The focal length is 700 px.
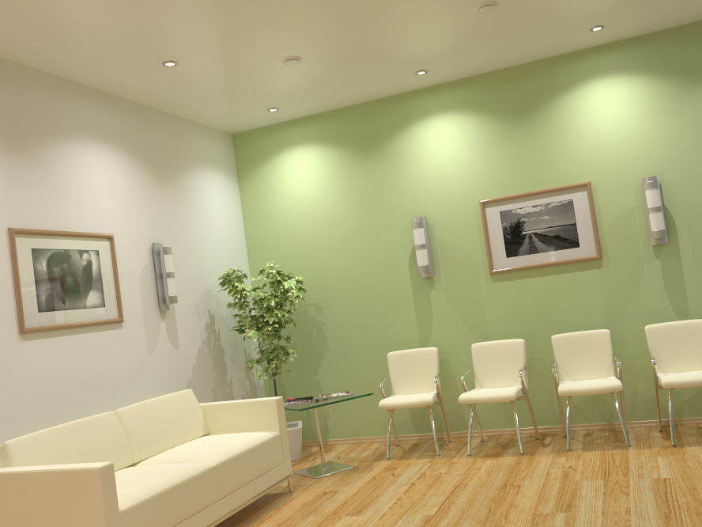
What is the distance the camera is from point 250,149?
7.45m

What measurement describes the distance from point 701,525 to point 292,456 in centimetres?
376

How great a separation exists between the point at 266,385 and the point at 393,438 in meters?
1.47

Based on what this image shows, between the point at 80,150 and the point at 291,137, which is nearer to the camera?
the point at 80,150

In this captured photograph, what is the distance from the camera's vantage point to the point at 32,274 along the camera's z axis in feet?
15.5

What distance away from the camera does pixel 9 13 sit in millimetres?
4134

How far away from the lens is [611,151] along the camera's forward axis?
6.14 metres

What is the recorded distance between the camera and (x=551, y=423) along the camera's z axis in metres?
6.32

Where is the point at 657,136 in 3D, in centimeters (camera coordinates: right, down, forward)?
(263, -109, 601)

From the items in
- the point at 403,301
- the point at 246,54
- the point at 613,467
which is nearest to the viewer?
the point at 613,467

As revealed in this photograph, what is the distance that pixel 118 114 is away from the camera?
19.0ft

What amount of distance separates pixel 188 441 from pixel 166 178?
2355 millimetres

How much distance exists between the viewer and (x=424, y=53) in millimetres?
5789

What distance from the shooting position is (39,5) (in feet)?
13.4

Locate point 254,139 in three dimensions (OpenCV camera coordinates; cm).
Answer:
(-102, -131, 743)

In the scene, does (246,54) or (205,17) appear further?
(246,54)

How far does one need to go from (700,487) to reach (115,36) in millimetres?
4694

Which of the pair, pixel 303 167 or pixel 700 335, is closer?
pixel 700 335

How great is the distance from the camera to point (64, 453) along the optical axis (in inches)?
167

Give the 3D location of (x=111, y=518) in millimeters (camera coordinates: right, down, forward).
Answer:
(-1232, 1314, 3615)

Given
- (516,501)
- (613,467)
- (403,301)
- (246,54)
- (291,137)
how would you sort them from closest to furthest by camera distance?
(516,501)
(613,467)
(246,54)
(403,301)
(291,137)

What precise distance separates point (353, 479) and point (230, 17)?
11.7 feet

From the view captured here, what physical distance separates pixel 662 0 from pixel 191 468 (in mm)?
4780
